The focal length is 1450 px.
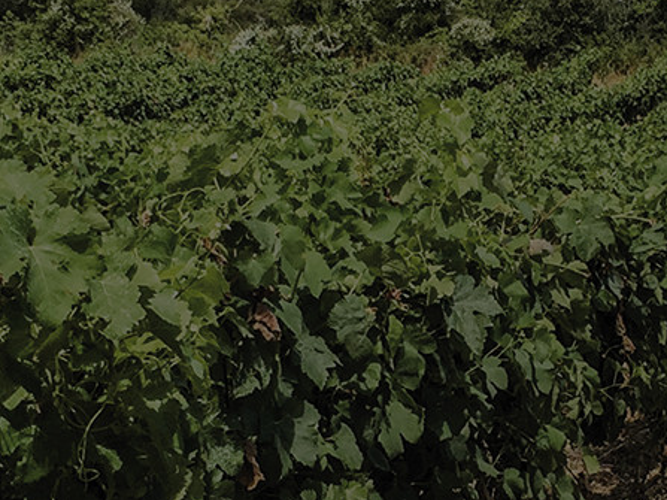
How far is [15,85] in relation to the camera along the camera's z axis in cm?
2179

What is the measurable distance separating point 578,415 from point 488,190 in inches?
38.0

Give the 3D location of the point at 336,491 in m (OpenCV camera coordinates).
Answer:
(0.02, 0.63, 3.86)

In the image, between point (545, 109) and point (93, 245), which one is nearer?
point (93, 245)

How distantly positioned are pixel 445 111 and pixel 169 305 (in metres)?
2.57

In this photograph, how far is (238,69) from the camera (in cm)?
2424

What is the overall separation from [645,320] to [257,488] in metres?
2.69

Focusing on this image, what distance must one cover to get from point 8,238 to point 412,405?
5.56 feet

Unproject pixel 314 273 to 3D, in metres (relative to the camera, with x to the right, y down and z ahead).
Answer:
(-0.04, 0.06, 3.61)

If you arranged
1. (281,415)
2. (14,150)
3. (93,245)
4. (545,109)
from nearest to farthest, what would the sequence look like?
1. (93,245)
2. (281,415)
3. (14,150)
4. (545,109)

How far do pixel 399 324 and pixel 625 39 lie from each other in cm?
3347

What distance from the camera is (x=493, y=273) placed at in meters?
4.62

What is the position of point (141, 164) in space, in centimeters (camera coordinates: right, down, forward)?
(-65, -30, 509)

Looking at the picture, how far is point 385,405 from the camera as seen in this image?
13.2 feet

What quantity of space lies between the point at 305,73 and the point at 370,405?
21.0 meters

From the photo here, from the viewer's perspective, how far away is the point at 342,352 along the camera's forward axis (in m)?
3.93

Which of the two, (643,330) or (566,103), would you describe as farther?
(566,103)

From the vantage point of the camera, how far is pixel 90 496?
325 cm

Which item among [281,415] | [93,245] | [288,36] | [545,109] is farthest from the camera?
[288,36]

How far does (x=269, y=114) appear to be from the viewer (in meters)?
5.35

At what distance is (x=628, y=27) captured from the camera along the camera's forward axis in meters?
37.1

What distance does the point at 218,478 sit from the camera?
11.5ft

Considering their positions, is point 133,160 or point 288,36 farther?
point 288,36
